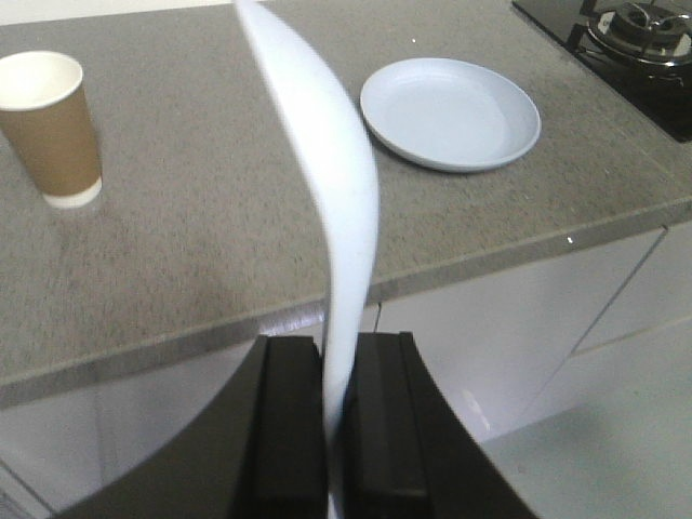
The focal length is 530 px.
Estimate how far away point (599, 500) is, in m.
1.197
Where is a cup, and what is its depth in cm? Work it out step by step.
Pixel: (47, 127)
Endpoints: (32, 51), (62, 207)
Apparent size = √((62 - 32)² + (207 - 51)²) = 159 px
Actual size ≈ 15.0 cm
Distance from the camera = focal length · actual size / apparent size = 530 · 15.0 / 159 = 50.0 cm
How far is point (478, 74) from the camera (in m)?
0.730
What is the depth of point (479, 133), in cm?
66.8
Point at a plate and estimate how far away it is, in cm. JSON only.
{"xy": [448, 114], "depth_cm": 68.7}
